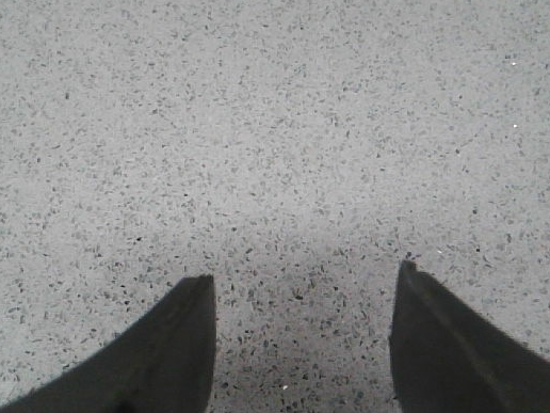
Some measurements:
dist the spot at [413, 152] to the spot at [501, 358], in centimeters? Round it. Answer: approx. 20cm
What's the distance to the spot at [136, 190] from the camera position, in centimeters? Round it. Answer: approx. 27cm
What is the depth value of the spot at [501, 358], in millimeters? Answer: approx. 80mm
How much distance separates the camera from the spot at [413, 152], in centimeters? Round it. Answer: approx. 27cm
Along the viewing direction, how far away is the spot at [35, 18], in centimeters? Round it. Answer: approx. 31cm
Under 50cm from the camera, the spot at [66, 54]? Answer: yes
